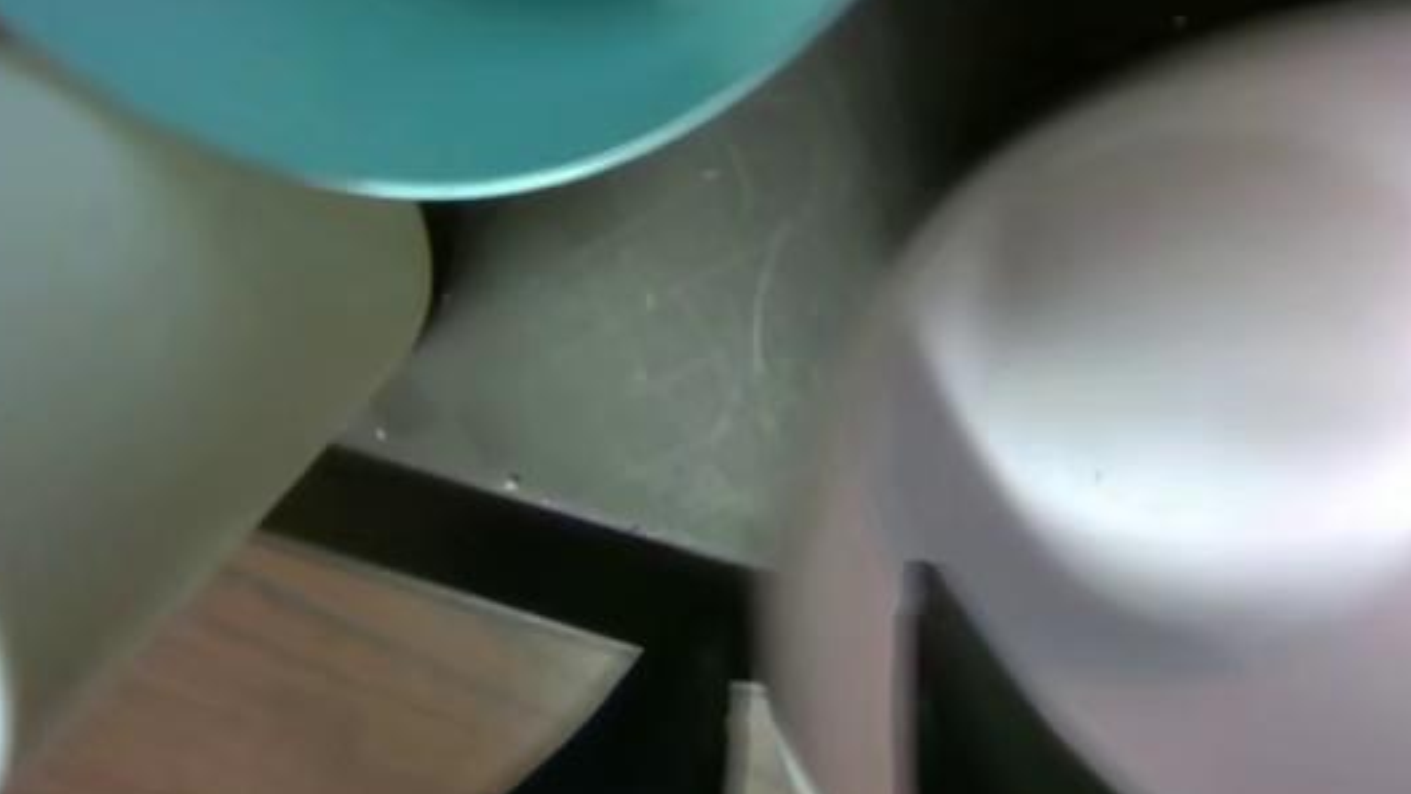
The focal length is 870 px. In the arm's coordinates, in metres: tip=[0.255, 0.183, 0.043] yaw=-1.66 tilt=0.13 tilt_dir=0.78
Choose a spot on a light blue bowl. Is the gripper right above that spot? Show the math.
Light blue bowl: pixel (428, 20)
Going straight down, the gripper lands at: (842, 430)
Gap right in the picture ≈ -0.055 m
Gap up in the picture ≈ 0.063 m
Picture right, in the arm's axes = (cos(yaw), sin(yaw)) = (cos(-1.66), sin(-1.66)) = (-0.089, -0.996)
Picture up, in the arm's axes = (-sin(yaw), cos(yaw)) = (0.996, -0.089)
Move = gap right * picture right + gap up * picture up = -0.055 * (-0.089, -0.996) + 0.063 * (0.996, -0.089) = (0.068, 0.049) m
New position = tip + move = (0.255, 0.183) + (0.068, 0.049) = (0.323, 0.232) m
Distance to move = sqrt(0.068^2 + 0.049^2) = 0.084 m
Lined up (within 0.02 m)? 0.084 >= 0.02, so no
